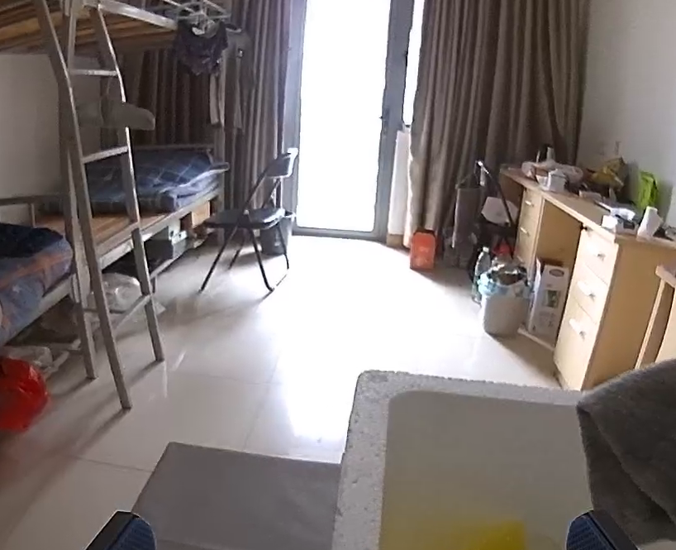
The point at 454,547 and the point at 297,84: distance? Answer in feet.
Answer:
I'd say 12 ft.
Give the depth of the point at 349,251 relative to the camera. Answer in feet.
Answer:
Depth: 12 ft.
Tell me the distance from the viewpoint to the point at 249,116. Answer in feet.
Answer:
Somewhere near 11 ft.
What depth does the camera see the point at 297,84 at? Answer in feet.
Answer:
12 ft or so.
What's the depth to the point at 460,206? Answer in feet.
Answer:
Around 10 ft.
